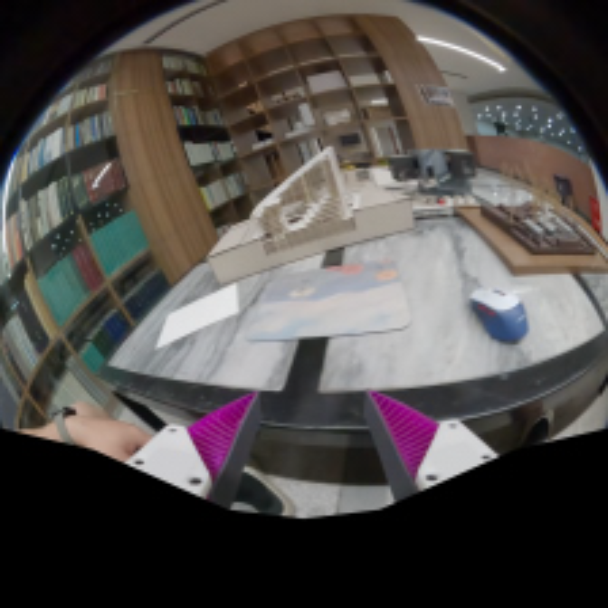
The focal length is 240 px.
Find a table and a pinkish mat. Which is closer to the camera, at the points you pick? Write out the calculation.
Table: at (438, 324), depth ≈ 28.1 cm
Pinkish mat: at (327, 302), depth ≈ 39.6 cm
Compare the depths: 28.1 < 39.6
Closer to the camera: table
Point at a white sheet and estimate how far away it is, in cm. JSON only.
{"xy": [199, 318], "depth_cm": 48.2}
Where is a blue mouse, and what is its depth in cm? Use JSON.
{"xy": [500, 316], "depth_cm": 21.2}
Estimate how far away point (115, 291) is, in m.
1.063
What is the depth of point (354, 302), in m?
0.375
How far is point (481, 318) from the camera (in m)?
0.252
